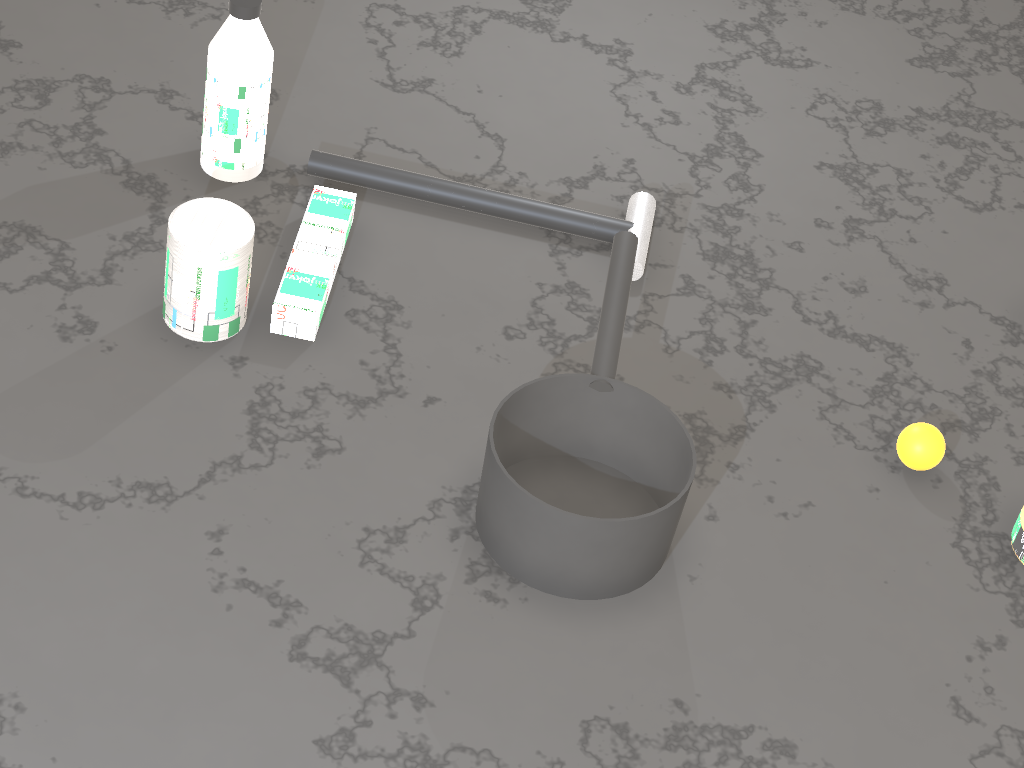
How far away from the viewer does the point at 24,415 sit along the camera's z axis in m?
1.78

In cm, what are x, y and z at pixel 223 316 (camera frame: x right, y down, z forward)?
(-25.1, -5.9, 185.8)

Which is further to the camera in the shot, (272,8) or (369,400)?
(272,8)

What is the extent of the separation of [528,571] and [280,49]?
0.76m

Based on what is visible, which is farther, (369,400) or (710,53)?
(710,53)

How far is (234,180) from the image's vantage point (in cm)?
205.0

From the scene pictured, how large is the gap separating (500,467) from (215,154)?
0.53 m

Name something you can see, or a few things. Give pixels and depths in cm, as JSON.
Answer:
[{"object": "ball", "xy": [920, 446], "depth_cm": 187.2}, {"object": "bottle", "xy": [237, 96], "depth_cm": 198.4}]

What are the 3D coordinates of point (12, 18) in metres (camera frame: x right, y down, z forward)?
(-0.514, -0.376, 2.194)

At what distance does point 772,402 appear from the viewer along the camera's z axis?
6.358 ft

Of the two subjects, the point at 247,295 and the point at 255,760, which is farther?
the point at 247,295

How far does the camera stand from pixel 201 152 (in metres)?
2.05

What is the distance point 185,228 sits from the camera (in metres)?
1.82

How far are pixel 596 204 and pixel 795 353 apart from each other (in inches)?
10.43

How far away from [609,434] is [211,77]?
517 mm

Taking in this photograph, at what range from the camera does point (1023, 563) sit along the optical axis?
71.93 inches

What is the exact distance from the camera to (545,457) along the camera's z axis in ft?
6.01

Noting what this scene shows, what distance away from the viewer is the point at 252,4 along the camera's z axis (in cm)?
194.4
